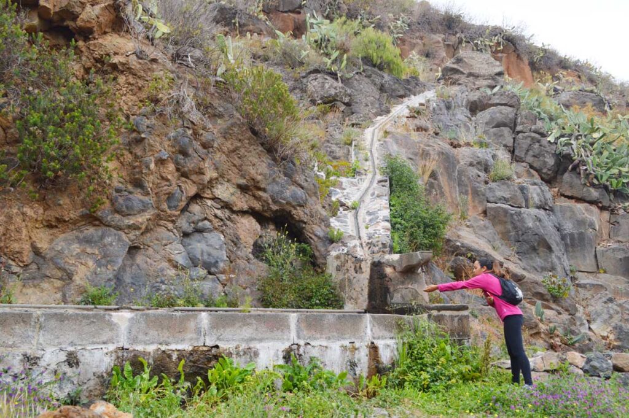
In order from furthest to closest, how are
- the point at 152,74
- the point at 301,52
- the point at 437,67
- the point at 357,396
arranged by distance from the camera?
1. the point at 437,67
2. the point at 301,52
3. the point at 152,74
4. the point at 357,396

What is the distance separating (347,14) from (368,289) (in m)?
18.5

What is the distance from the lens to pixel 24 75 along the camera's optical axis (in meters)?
6.95

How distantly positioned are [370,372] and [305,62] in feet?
42.9

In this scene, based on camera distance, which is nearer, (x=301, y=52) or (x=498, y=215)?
(x=498, y=215)

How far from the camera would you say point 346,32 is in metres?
19.0

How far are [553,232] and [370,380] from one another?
33.6 feet

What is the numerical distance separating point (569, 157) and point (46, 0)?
15516mm

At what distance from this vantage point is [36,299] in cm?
636

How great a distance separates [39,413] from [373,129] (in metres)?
12.4

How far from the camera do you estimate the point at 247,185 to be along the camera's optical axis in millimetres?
8992

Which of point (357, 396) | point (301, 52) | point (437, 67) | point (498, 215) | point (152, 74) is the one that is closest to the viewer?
point (357, 396)

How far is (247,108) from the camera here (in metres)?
9.24

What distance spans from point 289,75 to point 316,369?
12664 millimetres

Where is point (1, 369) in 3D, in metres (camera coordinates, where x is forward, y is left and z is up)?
(3.93, 2.47, -1.26)

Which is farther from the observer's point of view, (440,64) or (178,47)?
(440,64)

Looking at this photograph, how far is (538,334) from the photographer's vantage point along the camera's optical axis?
9.91m

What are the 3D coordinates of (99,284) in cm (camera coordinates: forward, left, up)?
(672, 290, -102)

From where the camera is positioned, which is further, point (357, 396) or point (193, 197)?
point (193, 197)

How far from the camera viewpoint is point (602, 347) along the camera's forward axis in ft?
35.9

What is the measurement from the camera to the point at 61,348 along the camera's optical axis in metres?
4.23

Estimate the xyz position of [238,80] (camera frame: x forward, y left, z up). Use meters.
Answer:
(9.42, 1.43, 2.42)

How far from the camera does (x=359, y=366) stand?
5.78m
